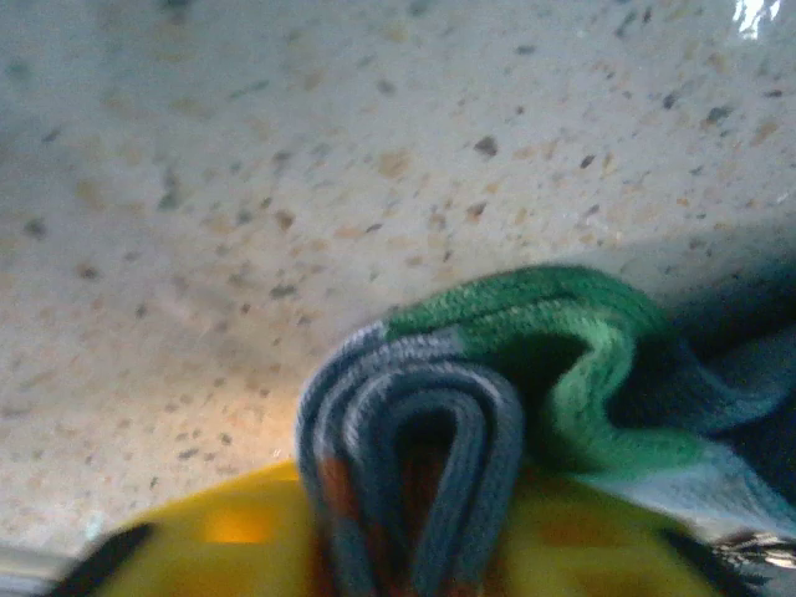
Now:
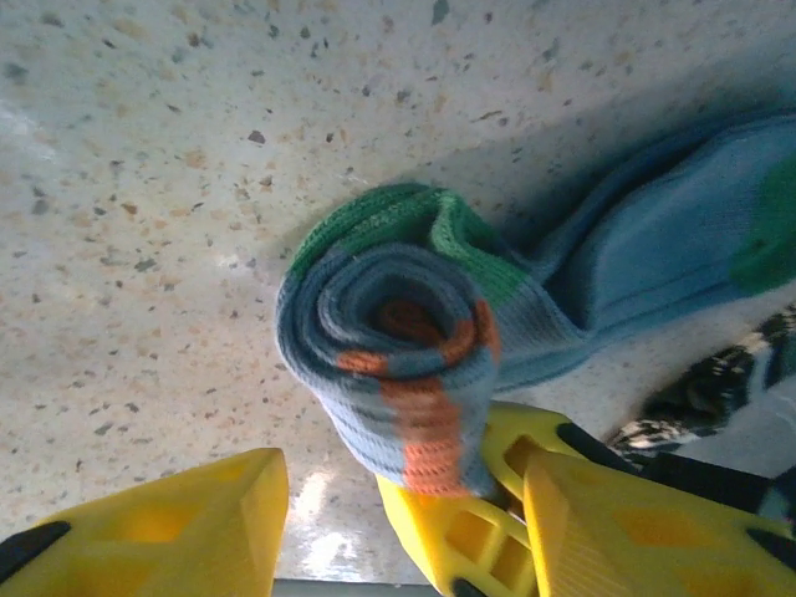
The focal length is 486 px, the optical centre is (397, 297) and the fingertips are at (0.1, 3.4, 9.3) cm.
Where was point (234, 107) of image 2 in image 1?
[473, 98]
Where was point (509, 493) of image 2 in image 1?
out of view
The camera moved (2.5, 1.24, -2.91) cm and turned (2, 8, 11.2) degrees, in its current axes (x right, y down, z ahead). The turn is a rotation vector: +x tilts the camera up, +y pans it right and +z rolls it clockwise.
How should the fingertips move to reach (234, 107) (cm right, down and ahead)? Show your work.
Match in image 1: (473, 98)
Lens distortion: small
Without the rotation = (473, 98) rotated by (-2, -8, -11.2) degrees = (367, 115)
Parallax in x = 367 - 234 = 133 px
Pixels from centre = 367 - 397 = -30 px
Depth = (focal length · move right - pixels from centre · move ahead) / parallax = (486 · 2.5 - (-30) · (-2.91)) / 133 = (1215 - 87.3) / 133 = 1127.7 / 133 = 8.5 cm
Right of the camera = (x - centre x) · depth / focal length = (234 - 397) · 8.5 / 486 = -2.9 cm
Down from the camera = (y - centre y) · depth / focal length = (107 - 297) · 8.5 / 486 = -3.3 cm
Offset = (right, down, depth) - fingertips = (-2.9, -3.3, 8.5) - (0.1, 3.4, 9.3) = (-3.0, -6.7, -0.8) cm
Would the fingertips close on that exact spot? no
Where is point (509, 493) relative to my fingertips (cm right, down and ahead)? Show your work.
Match in image 1: out of view, so can't triangulate
Depth by eye ≈ 12.8 cm
Right of the camera = (x - centre x) · depth / focal length = (509 - 397) · 12.8 / 486 = 2.9 cm
Down from the camera = (y - centre y) · depth / focal length = (493 - 297) · 12.8 / 486 = 5.2 cm
Offset = (right, down, depth) - fingertips = (2.9, 5.2, 12.8) - (0.1, 3.4, 9.3) = (2.8, 1.8, 3.5) cm
Would the fingertips close on that exact spot? no
